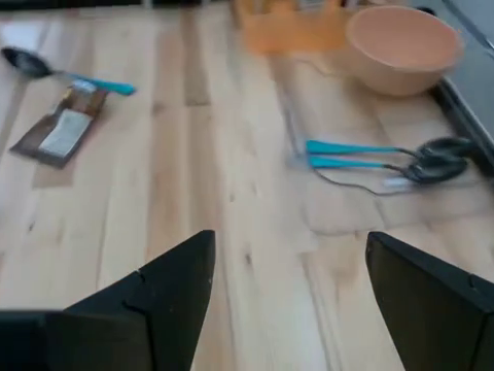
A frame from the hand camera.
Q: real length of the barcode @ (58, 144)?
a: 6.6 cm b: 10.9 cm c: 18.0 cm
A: a: 6.6 cm
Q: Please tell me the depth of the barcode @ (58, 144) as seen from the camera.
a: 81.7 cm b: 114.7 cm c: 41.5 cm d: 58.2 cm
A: c: 41.5 cm
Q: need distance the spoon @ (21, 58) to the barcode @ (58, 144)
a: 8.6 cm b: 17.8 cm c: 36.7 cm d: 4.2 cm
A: b: 17.8 cm
